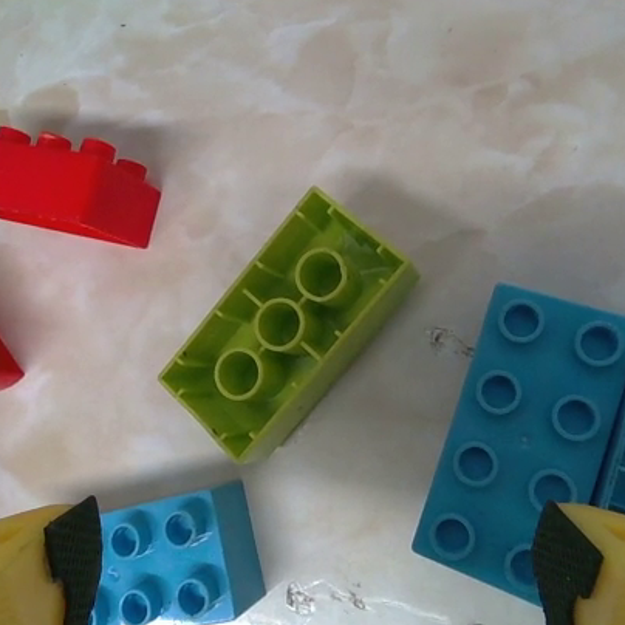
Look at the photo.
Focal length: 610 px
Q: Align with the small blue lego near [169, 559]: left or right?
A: left
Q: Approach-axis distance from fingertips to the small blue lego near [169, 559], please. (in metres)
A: 0.042
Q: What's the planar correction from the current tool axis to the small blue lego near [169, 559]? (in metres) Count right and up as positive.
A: [-0.036, -0.053]
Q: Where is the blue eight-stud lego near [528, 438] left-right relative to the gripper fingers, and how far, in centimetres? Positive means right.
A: +4.6
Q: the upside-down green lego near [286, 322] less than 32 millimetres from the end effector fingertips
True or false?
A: False
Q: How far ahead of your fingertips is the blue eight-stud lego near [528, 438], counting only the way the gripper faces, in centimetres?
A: 3.5
